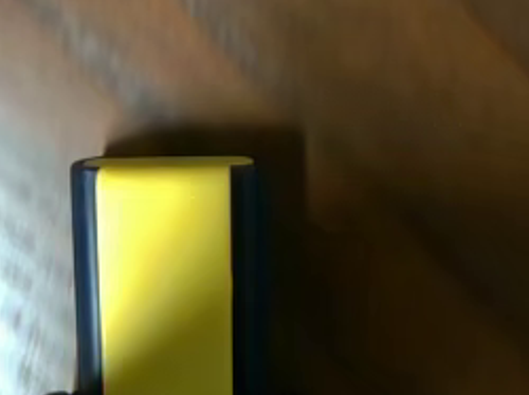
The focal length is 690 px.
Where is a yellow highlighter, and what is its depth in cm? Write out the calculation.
Location: (163, 208)
Opposite edges: (78, 368), (262, 364)
Span in pixels = √((262 − 78)² + (368 − 364)²) = 184 px
Actual span ≈ 2.1 cm
Distance from the camera = focal length × actual span ÷ span in pixels = 690 × 2.1 ÷ 184 = 7.9 cm
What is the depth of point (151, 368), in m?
0.077
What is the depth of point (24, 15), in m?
0.090
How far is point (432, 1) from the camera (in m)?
0.085
